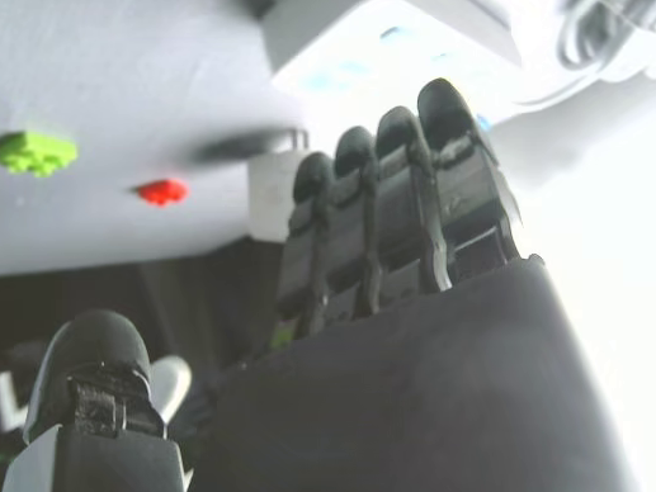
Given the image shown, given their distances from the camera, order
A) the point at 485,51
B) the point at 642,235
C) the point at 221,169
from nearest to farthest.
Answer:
the point at 485,51 → the point at 221,169 → the point at 642,235

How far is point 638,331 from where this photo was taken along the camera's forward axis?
0.539 meters

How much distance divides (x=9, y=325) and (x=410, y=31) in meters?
0.589

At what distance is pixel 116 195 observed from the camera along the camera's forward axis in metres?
0.351

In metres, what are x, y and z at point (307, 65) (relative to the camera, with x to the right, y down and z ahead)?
(-0.009, -0.076, 0.173)

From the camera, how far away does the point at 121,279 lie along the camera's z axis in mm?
632

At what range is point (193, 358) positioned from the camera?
69.1 centimetres

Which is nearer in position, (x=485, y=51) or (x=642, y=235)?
(x=485, y=51)

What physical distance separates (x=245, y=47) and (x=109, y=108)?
0.269 feet

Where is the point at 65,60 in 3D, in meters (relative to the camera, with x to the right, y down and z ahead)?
(-0.113, -0.080, 0.174)

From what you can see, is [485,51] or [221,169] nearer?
[485,51]

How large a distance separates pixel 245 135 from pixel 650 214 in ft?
1.601

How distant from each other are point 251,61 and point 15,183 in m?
0.190

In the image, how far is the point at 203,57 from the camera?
0.200 meters

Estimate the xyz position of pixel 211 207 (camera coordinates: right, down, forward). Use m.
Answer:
(-0.133, -0.044, 0.468)

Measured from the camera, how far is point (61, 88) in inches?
7.52

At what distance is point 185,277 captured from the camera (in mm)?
719

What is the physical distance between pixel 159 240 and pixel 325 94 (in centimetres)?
42.6

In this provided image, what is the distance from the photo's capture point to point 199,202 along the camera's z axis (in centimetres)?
43.8

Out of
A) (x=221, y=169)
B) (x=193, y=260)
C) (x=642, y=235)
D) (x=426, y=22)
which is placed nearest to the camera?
(x=426, y=22)

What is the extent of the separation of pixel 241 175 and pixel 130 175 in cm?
10.4

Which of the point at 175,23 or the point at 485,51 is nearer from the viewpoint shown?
the point at 175,23

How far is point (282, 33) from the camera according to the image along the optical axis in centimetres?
17.0
